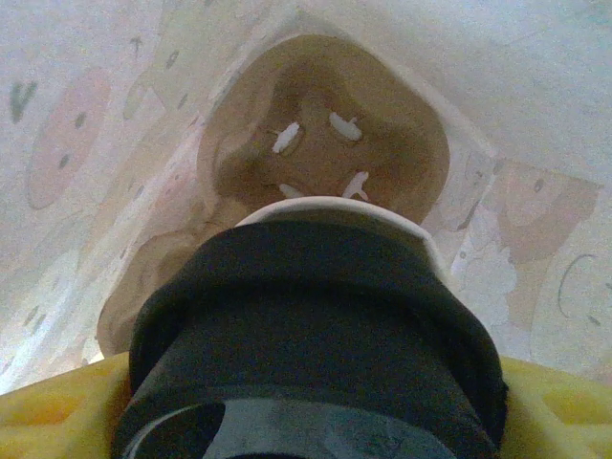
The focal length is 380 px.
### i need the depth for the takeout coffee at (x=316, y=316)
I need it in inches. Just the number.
2.6

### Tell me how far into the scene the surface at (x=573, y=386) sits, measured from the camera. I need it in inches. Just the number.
2.8

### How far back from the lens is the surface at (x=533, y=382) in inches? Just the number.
2.9

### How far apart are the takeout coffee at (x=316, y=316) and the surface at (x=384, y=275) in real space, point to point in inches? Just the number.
0.7

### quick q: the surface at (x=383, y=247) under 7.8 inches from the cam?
Yes

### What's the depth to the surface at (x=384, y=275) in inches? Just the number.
2.9

